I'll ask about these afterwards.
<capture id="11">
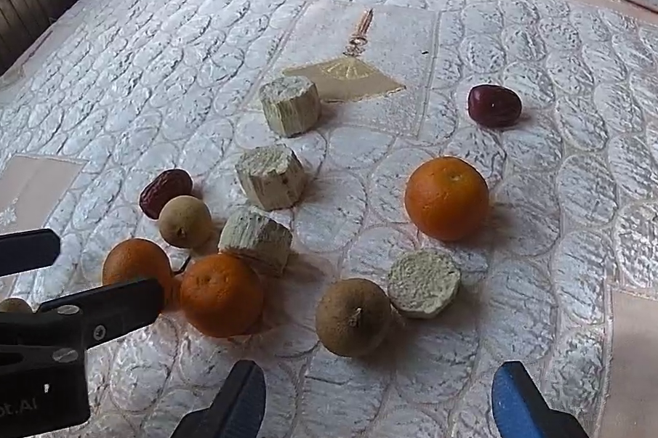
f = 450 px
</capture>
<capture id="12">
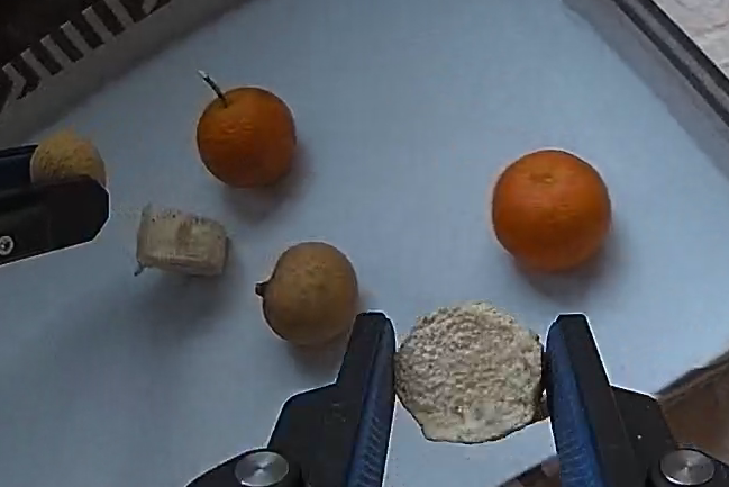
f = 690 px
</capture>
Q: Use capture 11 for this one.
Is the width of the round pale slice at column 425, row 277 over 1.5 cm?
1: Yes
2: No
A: 1
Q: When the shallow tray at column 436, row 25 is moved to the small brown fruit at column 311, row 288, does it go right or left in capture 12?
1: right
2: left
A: 2
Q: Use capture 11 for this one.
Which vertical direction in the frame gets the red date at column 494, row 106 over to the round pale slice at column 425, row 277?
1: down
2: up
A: 1
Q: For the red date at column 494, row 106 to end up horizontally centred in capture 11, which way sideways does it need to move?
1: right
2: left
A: 2
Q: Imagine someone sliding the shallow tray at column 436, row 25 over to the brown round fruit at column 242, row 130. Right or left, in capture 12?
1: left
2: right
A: 1
